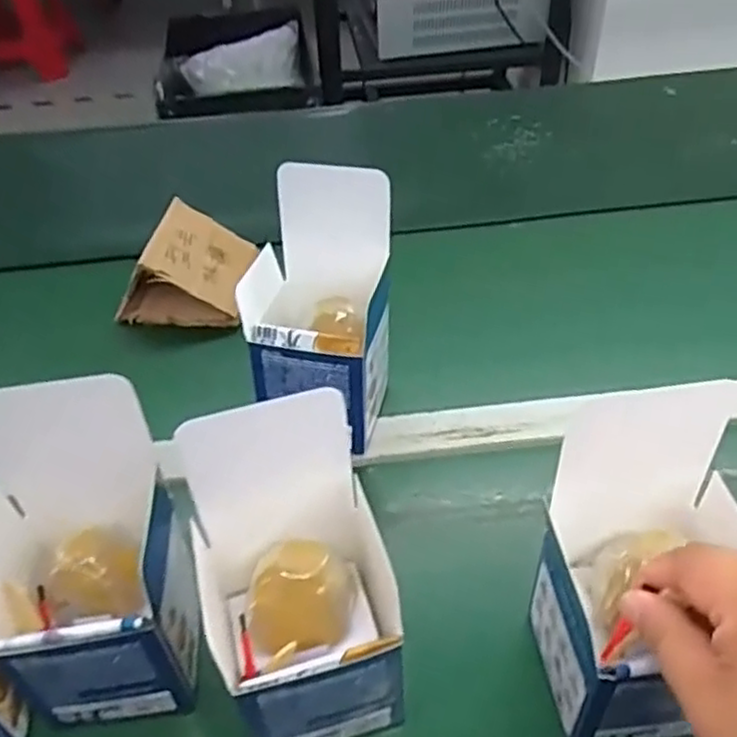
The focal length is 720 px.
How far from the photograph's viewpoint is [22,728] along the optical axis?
0.40 metres

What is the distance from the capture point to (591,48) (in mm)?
2015

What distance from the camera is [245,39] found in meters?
2.40

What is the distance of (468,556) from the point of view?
0.46 m

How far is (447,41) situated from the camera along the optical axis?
2037 mm

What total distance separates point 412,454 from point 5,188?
86.4 cm

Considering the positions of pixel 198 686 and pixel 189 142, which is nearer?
pixel 198 686

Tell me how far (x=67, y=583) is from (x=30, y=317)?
2.654ft

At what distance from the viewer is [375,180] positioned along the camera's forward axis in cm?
48.2

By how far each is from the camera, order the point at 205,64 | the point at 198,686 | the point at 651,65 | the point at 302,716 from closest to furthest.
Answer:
the point at 302,716
the point at 198,686
the point at 651,65
the point at 205,64

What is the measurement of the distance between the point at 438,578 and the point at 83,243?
0.96 m

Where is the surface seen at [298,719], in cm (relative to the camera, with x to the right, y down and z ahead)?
(-3.5, 17.4, 35.8)

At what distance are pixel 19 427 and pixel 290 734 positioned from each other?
0.21 metres

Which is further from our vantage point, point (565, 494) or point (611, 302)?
point (611, 302)

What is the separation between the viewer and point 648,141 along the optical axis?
0.85 m

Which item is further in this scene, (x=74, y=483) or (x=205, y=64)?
(x=205, y=64)

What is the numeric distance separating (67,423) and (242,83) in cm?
233.8

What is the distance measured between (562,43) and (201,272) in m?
1.76

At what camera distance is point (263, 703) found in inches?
13.23

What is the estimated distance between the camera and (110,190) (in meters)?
1.11

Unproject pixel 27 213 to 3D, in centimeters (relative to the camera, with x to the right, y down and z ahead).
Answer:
(-55.3, -25.1, 116.5)

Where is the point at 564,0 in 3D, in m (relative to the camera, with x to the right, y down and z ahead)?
(0.533, -1.001, 1.960)

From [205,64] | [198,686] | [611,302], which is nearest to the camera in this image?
[198,686]
